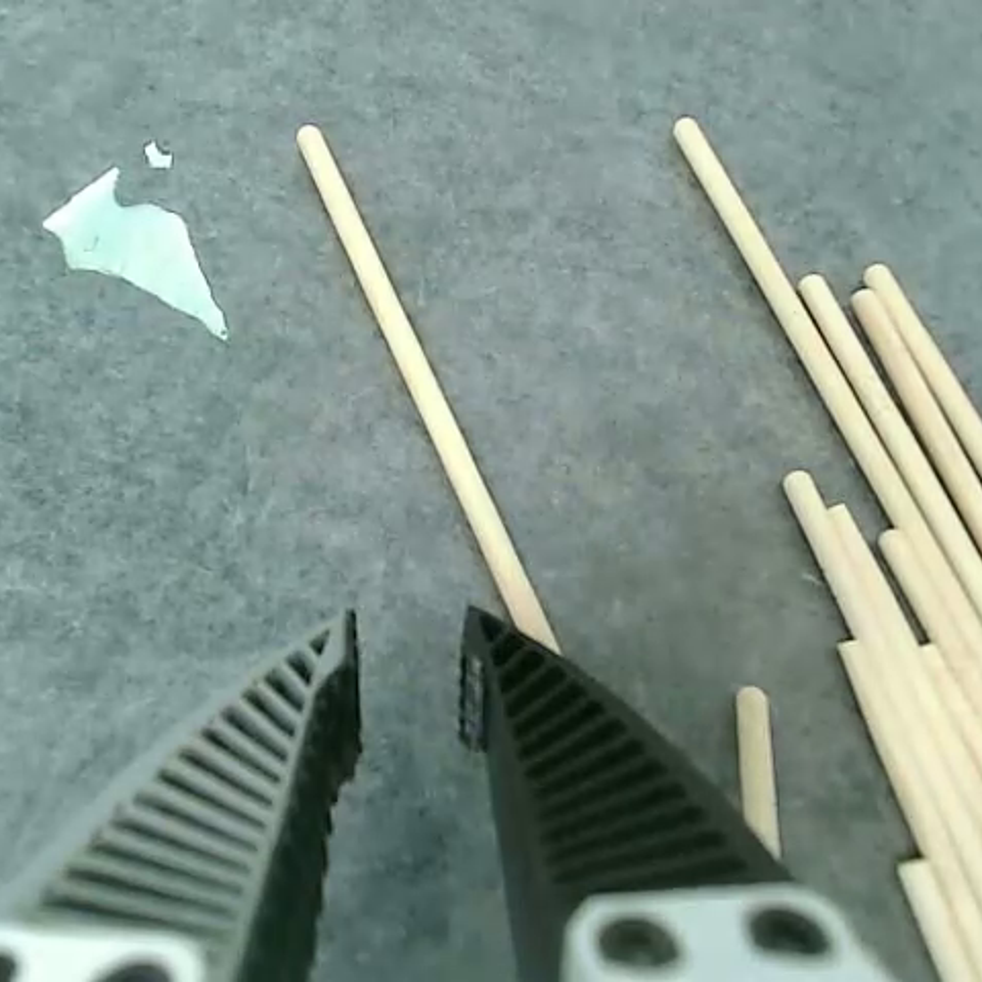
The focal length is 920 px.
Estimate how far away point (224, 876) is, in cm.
8.3
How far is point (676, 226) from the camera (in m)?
0.212
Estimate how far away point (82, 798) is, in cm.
15.1
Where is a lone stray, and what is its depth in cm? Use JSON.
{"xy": [420, 391], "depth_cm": 18.4}
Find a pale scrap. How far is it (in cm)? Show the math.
Location: (134, 244)
Edge pixels: (71, 201), (224, 317)
Apparent size = sqrt((224 - 71)^2 + (317 - 201)^2) = 192 px
True size ≈ 4.0 cm
Depth = focal length * true size / apparent size = 920 * 4.0 / 192 = 19.2 cm
